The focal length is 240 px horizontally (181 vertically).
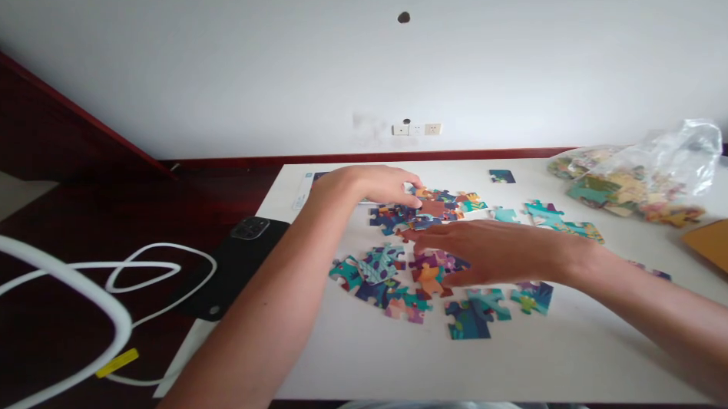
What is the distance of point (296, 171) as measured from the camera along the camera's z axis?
20.86 inches

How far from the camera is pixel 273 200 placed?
1.593ft

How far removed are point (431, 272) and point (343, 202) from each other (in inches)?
7.44

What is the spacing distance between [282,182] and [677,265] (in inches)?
26.12

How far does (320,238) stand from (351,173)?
0.090 metres

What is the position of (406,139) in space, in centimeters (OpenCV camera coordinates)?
(24.5, -49.9, 130.9)

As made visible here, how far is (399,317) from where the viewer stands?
1.010 feet

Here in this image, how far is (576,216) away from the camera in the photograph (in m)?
0.354

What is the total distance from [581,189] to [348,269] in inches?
16.76

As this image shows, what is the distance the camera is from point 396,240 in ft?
1.243

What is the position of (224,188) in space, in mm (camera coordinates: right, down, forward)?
(-880, -144, 1641)

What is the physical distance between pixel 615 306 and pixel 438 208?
0.249 metres

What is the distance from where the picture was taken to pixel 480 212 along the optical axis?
388 mm

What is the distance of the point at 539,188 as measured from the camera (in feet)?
1.322

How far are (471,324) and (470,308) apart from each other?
2.0cm

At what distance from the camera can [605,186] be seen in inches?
13.34

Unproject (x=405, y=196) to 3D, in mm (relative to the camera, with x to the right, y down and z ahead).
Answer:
(54, -15, 304)

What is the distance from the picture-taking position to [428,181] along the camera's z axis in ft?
1.467
